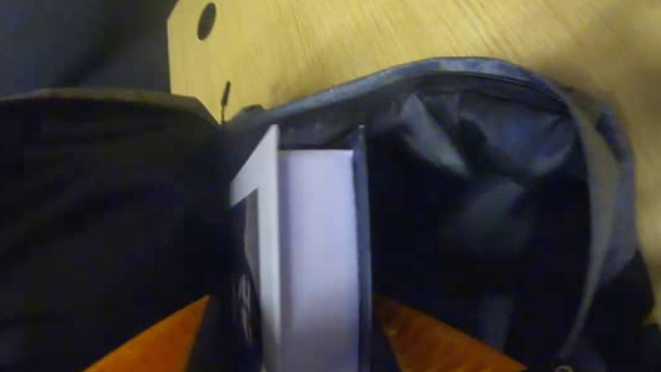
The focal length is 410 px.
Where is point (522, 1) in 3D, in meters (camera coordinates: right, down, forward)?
(0.106, -0.102, 0.172)

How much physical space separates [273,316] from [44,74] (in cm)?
77.2

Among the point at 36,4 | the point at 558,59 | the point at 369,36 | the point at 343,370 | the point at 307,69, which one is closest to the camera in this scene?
the point at 343,370

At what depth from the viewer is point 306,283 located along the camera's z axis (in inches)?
4.10

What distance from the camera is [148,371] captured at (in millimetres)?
88

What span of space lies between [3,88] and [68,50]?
0.615ft

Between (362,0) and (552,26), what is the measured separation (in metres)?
0.141

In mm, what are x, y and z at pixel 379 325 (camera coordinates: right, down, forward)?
(16, 49, 118)

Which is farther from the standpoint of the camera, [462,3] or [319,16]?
[319,16]

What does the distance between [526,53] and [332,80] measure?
14.7 cm

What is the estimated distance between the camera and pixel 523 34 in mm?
176

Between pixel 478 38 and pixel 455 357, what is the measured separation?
0.586 ft

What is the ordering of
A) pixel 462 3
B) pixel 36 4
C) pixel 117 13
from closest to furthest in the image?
pixel 462 3
pixel 36 4
pixel 117 13

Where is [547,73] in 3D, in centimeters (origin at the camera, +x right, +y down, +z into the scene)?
(11.1, -5.8, 17.2)

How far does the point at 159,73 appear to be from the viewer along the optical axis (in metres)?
0.746

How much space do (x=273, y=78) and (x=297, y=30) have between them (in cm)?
5.4

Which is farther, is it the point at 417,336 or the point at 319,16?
the point at 319,16

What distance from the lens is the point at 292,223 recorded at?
0.105 meters

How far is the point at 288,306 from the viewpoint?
0.334ft

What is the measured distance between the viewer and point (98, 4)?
0.493m

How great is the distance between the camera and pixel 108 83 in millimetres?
711

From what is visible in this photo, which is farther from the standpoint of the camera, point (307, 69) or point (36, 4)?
point (36, 4)

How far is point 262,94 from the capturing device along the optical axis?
0.357m
